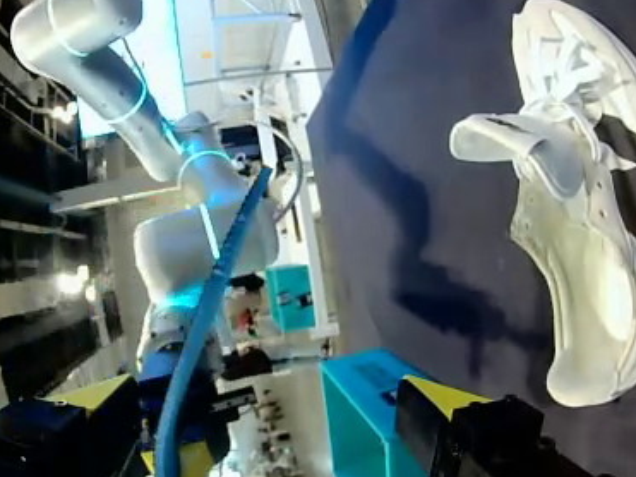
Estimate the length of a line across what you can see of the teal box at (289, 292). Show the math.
True size ≈ 29.0 cm
Endpoints: (286, 266), (294, 329)
Apparent size = √((294 − 286)² + (329 − 266)²) = 64 px
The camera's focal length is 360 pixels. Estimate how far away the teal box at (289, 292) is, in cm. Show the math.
Depth = focal length × true size / apparent size = 360 × 29.0 / 64 = 163.1 cm
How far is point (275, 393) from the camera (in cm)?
696.3
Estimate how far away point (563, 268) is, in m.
0.183
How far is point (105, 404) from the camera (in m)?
0.082
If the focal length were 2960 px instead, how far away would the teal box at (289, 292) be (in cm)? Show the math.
Depth = focal length × true size / apparent size = 2960 × 29.0 / 64 = 1341.2 cm
